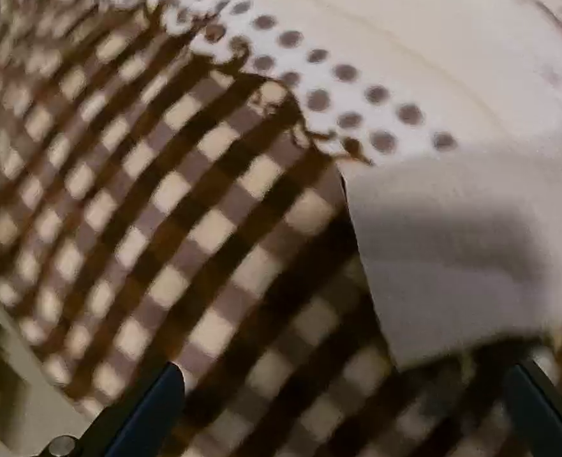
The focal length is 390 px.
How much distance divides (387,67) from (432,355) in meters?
0.146

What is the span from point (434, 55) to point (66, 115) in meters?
0.221

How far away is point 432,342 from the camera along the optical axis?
15.8 centimetres

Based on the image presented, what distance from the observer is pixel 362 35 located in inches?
7.76

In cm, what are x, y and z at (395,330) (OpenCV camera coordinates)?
(4.9, 4.5, 16.1)

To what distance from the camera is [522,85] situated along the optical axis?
18.2 cm

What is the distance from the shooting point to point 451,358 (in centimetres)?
15.5

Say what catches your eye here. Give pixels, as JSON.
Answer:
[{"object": "bedspread", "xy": [161, 223]}]

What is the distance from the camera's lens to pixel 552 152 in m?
0.169

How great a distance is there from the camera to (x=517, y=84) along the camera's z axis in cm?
18.3

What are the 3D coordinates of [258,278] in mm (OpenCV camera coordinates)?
(-10, 22, 172)

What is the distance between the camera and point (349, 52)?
0.635 ft

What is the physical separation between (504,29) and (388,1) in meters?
0.076

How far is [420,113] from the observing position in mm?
180

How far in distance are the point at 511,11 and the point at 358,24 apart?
109 mm
